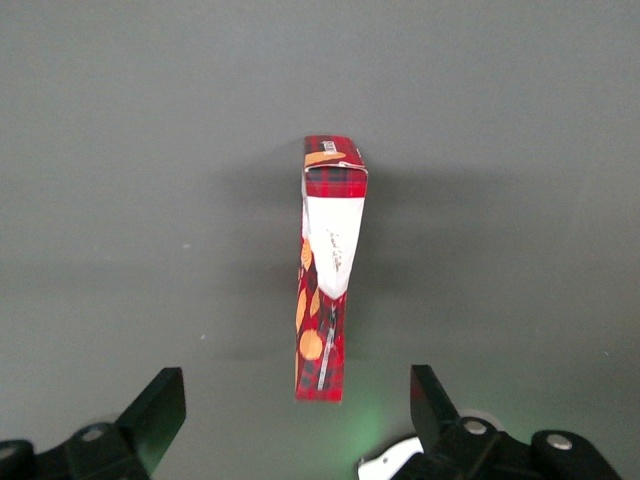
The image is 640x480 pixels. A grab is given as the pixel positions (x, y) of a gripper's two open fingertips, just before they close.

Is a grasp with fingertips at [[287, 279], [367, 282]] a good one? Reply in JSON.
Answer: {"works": true}

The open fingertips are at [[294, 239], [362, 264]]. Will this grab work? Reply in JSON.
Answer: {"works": true}

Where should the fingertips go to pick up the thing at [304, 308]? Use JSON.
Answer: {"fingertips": [[296, 286], [356, 288]]}

